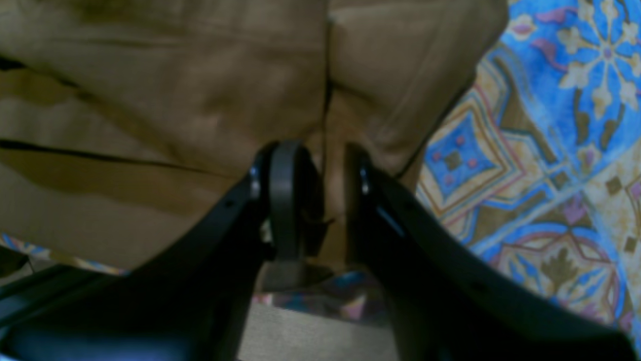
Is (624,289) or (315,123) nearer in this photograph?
(315,123)

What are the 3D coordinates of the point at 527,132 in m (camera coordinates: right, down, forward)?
(0.098, -0.023, 0.134)

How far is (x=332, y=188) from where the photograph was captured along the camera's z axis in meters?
0.115

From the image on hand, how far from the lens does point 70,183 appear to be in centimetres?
12.2

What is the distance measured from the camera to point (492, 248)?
0.448ft

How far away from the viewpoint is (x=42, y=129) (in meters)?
0.119

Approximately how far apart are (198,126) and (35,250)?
9.3 cm

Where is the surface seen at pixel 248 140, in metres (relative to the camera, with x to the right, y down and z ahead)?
(-0.030, -0.017, 0.117)

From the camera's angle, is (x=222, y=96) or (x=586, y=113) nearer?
(x=222, y=96)

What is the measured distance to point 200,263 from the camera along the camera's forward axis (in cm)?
6.0

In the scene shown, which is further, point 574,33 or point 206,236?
point 574,33

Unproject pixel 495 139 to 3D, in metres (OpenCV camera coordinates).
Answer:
(0.083, -0.019, 0.134)

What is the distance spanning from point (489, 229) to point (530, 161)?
38mm

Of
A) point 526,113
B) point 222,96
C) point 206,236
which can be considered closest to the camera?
point 206,236

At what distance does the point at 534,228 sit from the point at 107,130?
202 mm

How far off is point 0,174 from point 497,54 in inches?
9.06

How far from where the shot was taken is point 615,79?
0.133 meters

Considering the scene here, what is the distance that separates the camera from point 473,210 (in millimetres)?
136

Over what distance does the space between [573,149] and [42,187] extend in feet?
0.802

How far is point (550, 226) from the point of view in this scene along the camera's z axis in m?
0.136

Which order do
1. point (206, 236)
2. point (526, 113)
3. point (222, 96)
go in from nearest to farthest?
point (206, 236), point (222, 96), point (526, 113)

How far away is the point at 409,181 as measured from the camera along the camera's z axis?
133 millimetres

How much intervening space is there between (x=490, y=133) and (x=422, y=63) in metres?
0.054
